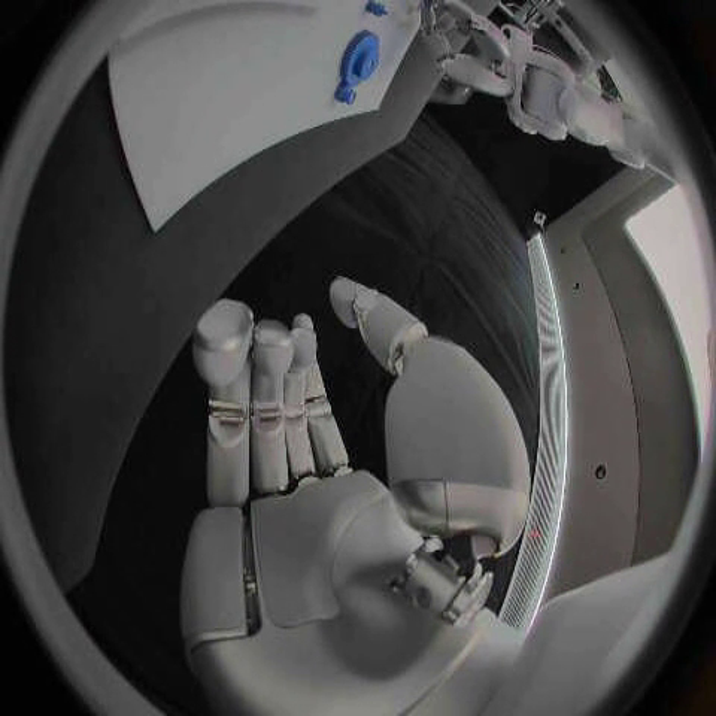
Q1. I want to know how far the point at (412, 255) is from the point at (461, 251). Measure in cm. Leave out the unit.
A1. 46.5

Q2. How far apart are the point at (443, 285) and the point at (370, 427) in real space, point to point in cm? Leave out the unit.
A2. 66.0

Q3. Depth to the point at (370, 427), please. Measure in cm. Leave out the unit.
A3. 58.7

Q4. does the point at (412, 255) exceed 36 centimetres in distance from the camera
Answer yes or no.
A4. Yes

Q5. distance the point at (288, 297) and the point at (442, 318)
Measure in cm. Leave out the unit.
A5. 63.9

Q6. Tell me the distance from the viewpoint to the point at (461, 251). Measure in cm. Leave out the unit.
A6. 104.5

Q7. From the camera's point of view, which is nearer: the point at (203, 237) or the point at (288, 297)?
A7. point at (203, 237)

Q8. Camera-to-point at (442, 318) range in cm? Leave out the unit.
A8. 82.7

